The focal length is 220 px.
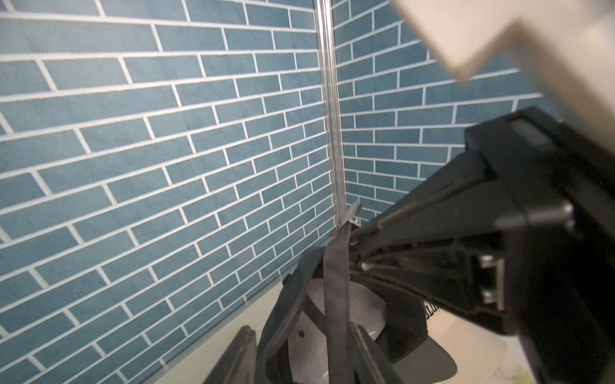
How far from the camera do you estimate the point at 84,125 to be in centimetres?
32.3

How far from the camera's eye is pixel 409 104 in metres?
0.522

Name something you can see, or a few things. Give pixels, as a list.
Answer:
- dark strap (336, 292)

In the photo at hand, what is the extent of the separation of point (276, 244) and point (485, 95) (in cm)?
58.2

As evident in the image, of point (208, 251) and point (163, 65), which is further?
point (208, 251)

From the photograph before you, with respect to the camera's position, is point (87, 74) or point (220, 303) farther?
point (220, 303)

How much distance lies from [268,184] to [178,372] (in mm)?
434

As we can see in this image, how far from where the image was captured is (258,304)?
573mm

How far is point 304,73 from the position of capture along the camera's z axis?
0.592 meters

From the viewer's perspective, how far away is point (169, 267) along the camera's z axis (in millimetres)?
450

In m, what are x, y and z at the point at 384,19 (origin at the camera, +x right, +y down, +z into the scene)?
(0.194, -0.403, 0.495)

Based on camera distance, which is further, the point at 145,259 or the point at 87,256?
the point at 145,259

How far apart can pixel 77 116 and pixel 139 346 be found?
40.8 cm

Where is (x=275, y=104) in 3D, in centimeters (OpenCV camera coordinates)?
(-6.5, -24.2, 54.9)

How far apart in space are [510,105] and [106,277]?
0.785 m

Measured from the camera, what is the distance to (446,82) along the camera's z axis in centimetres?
45.5

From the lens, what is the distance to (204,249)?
49.8 centimetres

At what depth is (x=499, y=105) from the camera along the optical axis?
1.344 ft
